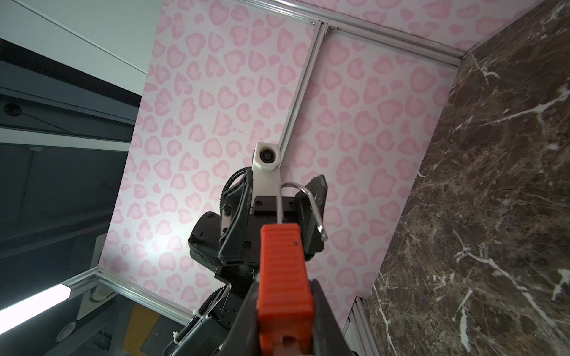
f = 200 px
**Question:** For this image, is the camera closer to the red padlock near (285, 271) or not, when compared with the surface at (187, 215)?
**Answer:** Yes

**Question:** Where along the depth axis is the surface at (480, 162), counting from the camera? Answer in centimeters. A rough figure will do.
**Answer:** 36 cm

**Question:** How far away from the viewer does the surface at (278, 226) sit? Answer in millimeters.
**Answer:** 106 mm

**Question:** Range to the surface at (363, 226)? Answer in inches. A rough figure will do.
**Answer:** 26 in

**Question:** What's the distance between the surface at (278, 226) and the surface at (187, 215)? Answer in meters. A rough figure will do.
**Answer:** 0.72 m

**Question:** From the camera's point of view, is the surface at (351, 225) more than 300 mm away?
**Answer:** Yes

